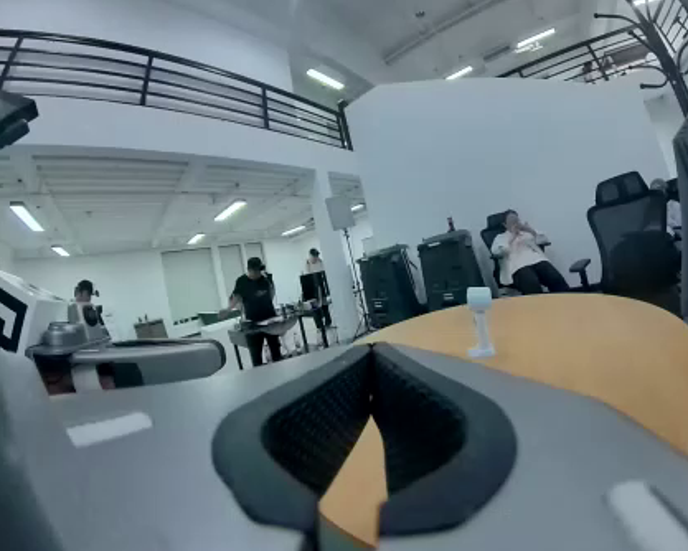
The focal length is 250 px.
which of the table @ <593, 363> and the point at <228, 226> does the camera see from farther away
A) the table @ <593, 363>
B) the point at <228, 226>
B
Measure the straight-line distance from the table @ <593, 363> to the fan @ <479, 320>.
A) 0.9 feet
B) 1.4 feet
A
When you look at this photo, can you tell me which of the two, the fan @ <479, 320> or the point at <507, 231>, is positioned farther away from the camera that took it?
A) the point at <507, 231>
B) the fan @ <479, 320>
A
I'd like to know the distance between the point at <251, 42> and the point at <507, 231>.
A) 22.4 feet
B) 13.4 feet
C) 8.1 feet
B
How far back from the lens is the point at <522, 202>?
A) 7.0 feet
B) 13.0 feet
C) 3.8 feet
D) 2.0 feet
A
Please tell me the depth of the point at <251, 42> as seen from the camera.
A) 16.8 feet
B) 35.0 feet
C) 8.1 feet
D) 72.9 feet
C
